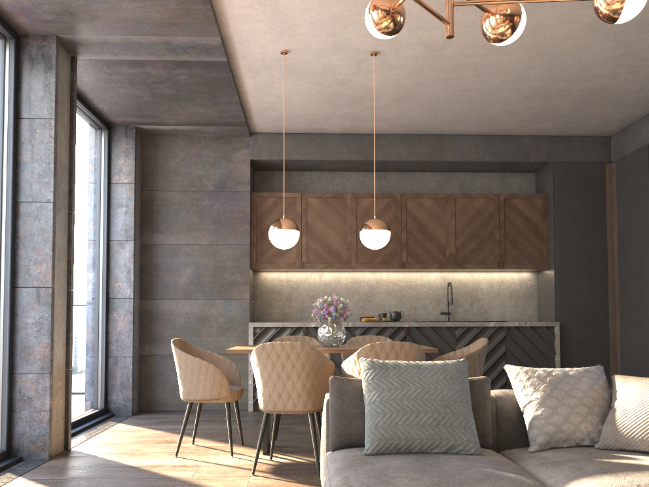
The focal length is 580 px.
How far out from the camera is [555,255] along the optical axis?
21.3 ft

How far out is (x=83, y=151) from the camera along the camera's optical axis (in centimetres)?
552

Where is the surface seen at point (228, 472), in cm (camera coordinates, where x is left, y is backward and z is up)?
(61, -357, -145)

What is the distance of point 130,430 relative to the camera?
498cm

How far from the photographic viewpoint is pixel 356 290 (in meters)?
6.85

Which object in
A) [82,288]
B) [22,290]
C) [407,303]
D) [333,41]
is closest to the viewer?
[22,290]

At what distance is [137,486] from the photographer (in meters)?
3.27

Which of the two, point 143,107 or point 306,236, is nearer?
point 143,107

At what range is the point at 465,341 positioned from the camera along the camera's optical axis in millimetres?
6236

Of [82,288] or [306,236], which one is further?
[306,236]

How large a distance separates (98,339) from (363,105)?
3.50 m

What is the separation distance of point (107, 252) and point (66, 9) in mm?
2621

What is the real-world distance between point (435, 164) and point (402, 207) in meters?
0.63

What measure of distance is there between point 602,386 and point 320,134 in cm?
450

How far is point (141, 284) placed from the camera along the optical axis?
630 centimetres

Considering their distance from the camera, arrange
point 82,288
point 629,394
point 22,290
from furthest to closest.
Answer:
point 82,288
point 22,290
point 629,394

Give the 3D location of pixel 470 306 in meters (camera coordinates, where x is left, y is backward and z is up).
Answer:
(-1.75, -6.86, -0.75)

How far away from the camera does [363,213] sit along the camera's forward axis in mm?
6625

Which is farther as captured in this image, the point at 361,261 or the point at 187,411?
the point at 361,261

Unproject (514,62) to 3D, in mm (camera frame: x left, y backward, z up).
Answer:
(-1542, -4844, 1459)

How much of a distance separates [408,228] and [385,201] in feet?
1.33

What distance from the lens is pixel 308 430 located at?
16.3 feet

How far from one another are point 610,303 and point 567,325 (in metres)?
0.55
